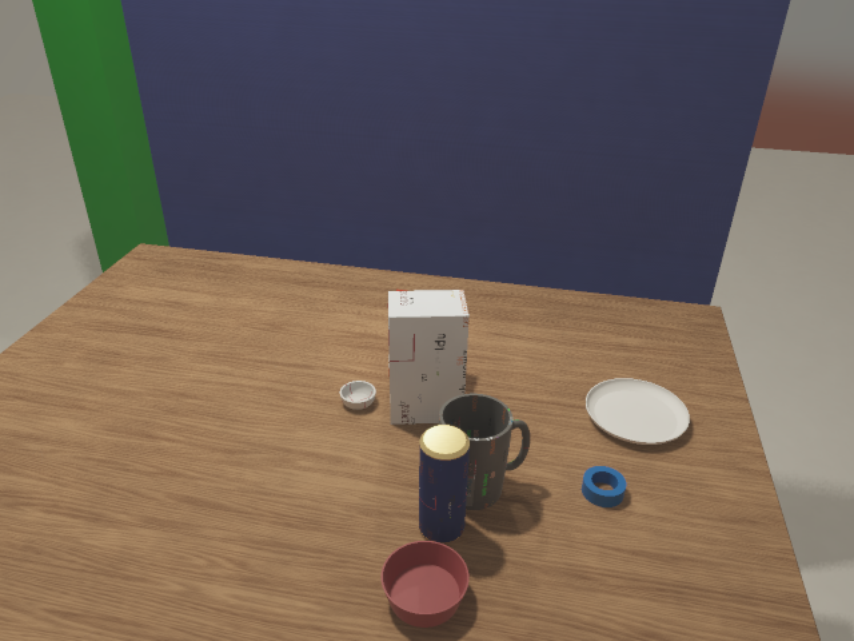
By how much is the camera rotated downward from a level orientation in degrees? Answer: 32 deg
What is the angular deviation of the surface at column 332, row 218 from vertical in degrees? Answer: 0 deg
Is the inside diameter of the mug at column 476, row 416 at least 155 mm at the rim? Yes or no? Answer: no
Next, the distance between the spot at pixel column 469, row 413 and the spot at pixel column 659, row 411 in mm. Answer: 309 mm
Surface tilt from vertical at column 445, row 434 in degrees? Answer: 90 deg
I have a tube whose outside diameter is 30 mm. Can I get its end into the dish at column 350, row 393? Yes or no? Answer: yes
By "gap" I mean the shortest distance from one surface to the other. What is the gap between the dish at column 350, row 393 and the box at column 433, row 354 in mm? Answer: 20 mm
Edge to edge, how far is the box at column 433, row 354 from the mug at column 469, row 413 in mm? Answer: 80 mm
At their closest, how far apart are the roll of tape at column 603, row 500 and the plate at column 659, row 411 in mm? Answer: 66 mm
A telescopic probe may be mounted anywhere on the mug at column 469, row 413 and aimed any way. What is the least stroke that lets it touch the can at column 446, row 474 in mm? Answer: 6 mm
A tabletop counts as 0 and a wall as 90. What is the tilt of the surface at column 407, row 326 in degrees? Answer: 90 deg
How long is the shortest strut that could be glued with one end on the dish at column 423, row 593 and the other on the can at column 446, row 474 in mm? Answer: 23 mm
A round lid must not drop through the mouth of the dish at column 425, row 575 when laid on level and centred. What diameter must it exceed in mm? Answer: 86 mm
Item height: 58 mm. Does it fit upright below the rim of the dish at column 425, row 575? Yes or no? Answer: no
